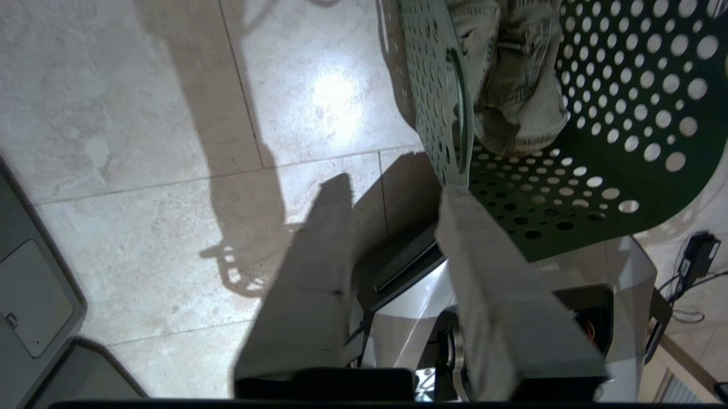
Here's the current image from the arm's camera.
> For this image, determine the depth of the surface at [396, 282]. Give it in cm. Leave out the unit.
52.5
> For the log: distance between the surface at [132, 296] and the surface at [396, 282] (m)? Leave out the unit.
0.577
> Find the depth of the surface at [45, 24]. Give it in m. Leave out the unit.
0.516
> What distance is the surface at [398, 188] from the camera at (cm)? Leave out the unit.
72.3
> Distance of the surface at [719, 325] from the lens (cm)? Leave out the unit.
106.8
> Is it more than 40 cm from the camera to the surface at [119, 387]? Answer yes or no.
yes
